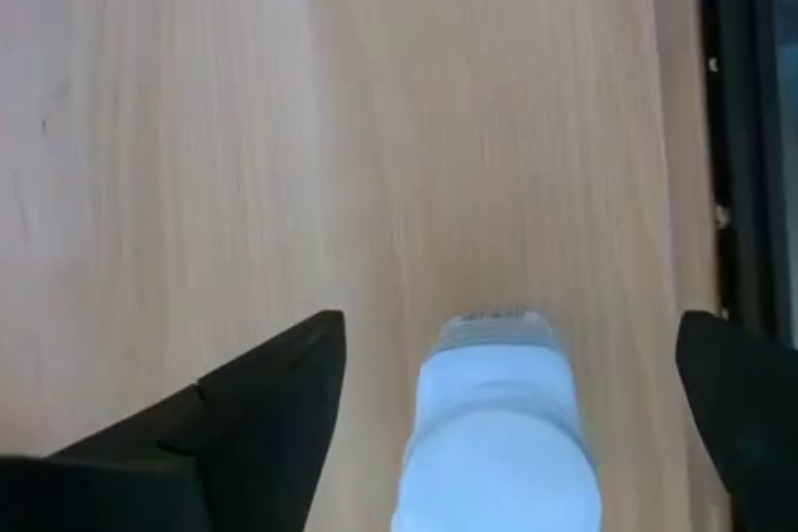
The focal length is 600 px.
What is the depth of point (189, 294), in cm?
20.5
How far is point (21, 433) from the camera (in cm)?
25.9
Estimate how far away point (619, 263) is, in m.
0.20
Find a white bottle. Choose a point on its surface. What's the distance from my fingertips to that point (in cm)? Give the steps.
Where the fingertips would meet: at (509, 345), depth ≈ 11.0 cm
White bottle: at (496, 468), depth ≈ 11.4 cm
Forward = object depth − fingertip depth = 11.4 − 11.0 = 0.4 cm
Right of the fingertips ≈ -0.2 cm
Down from the fingertips ≈ 2.5 cm
Distance = √(forward² + right² + down²) = √(0.4² + (-0.2)² + 2.5²) = 2.5 cm
